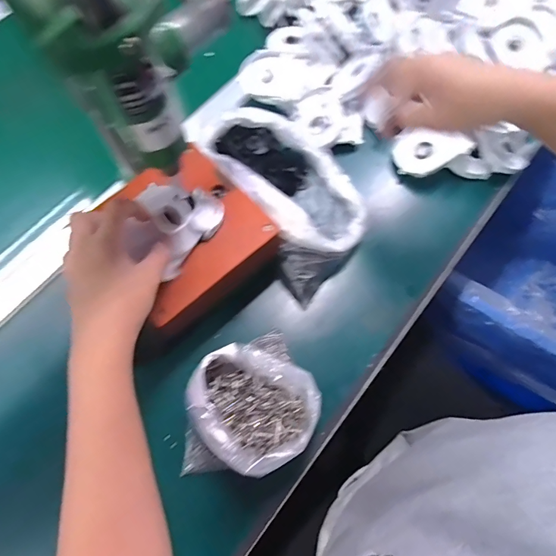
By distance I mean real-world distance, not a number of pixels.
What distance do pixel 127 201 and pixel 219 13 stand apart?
0.155 m

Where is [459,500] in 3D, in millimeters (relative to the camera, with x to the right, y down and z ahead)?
(127, 155, 262)

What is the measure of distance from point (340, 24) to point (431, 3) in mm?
131

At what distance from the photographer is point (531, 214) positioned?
2.684 feet

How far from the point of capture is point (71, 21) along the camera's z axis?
192 millimetres

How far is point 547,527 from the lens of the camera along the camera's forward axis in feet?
0.685

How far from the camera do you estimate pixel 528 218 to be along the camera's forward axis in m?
0.823

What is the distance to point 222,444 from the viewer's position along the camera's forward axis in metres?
0.316

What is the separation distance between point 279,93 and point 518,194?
59.8cm

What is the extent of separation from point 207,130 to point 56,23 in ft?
0.816

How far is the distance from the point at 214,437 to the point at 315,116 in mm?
394

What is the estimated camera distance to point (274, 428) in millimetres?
337

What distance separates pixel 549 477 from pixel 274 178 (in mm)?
379

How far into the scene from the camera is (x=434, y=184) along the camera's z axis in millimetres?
494

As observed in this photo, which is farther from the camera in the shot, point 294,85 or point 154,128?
point 294,85

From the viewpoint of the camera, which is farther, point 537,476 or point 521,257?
point 521,257

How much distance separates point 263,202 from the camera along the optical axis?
0.400 meters

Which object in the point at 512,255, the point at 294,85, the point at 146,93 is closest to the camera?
the point at 146,93

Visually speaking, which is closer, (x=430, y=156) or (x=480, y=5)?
(x=430, y=156)

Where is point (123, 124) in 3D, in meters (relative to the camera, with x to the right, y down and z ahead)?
(-0.102, -0.102, 0.249)

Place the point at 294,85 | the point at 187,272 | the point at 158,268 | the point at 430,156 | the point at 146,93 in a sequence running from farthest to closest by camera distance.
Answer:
the point at 294,85
the point at 430,156
the point at 187,272
the point at 158,268
the point at 146,93

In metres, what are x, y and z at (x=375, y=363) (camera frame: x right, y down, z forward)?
(0.102, 0.089, 0.392)

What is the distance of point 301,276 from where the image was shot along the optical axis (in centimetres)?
40.5
